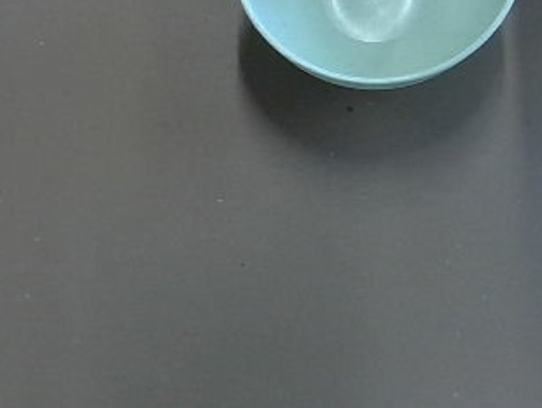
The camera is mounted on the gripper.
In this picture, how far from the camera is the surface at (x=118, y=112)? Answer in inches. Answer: 16.6 inches.
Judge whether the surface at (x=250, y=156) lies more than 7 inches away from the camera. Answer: Yes.
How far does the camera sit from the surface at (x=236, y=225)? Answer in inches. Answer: 16.0 inches.
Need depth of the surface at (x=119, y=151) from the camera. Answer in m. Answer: 0.419 metres.
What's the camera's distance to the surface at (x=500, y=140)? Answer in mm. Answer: 398 millimetres.
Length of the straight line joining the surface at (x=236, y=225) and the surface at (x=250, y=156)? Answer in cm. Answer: 3.5 centimetres.
